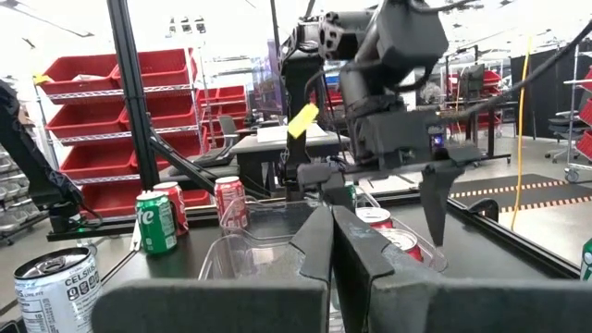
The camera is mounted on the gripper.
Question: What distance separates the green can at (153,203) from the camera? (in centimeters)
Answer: 61.4

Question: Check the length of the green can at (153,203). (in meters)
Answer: 0.130

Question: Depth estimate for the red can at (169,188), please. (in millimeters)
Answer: 687

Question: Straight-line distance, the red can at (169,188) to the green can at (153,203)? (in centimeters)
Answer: 7.8

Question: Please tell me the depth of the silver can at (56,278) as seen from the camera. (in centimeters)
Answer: 24.9

